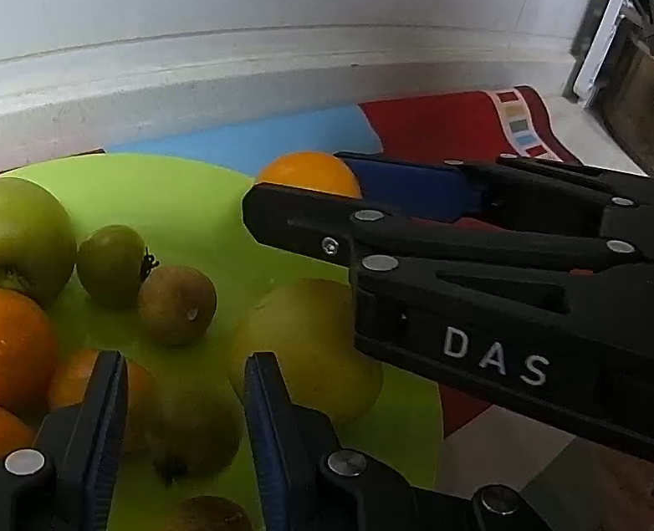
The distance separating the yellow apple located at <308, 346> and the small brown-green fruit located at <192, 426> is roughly 40 millimetres.
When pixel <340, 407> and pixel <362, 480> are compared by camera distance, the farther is pixel <340, 407>.
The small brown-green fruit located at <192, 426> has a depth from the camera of 140 millimetres.
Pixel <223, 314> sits 192 millimetres from the camera.
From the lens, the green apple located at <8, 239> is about 140 millimetres away.
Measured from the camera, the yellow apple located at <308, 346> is 144 millimetres away.
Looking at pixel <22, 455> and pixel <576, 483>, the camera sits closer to pixel <22, 455>.
